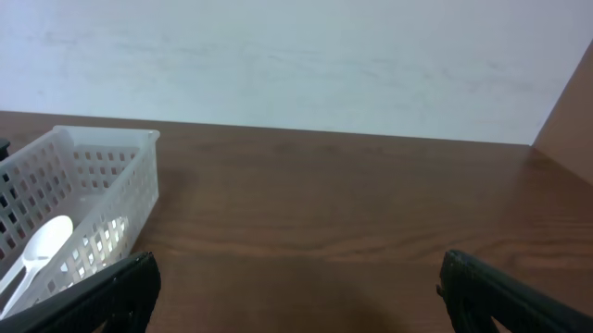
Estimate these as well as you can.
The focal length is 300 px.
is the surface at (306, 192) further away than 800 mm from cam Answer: nope
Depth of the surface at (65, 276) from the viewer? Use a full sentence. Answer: The distance between the camera and the surface at (65, 276) comes out to 210 mm.
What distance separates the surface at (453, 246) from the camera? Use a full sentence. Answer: The estimated depth of the surface at (453, 246) from the camera is 361 mm.
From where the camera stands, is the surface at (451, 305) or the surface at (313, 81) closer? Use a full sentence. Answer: In the depth comparison of the surface at (451, 305) and the surface at (313, 81), the closer one is the surface at (451, 305).
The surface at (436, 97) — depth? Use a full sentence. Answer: The depth at the surface at (436, 97) is 597 mm.
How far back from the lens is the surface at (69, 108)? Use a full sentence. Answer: The distance from the camera to the surface at (69, 108) is 591 mm.
